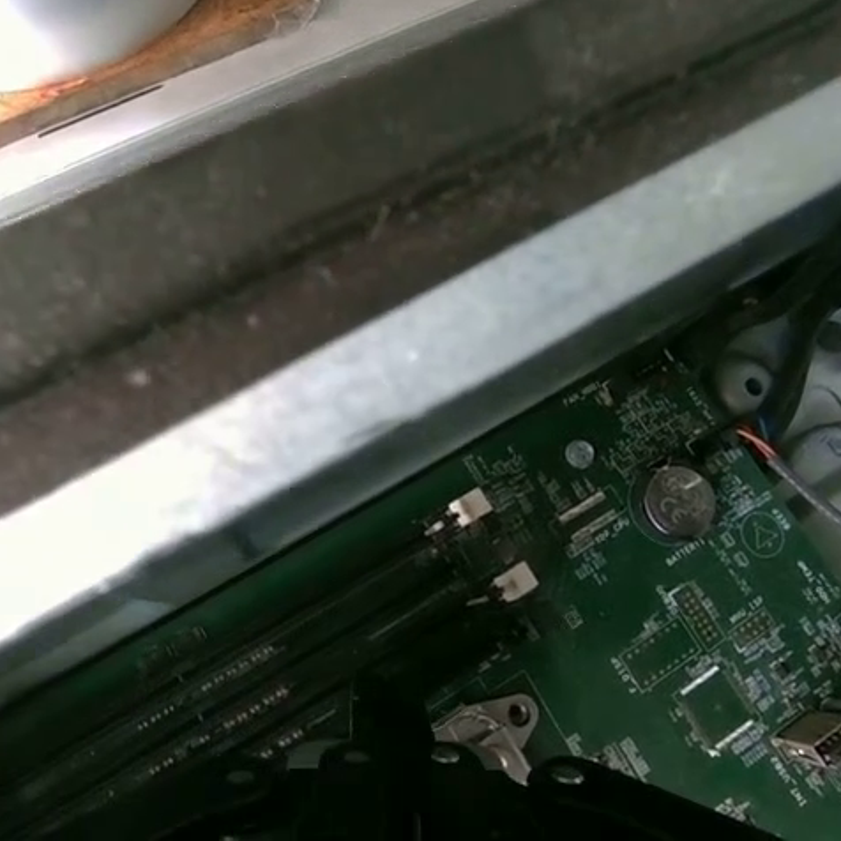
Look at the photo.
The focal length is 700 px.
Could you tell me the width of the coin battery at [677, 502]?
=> About 0.02 m, judging by the image.
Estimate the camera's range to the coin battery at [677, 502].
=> It's roughly 0.19 m from the lens.
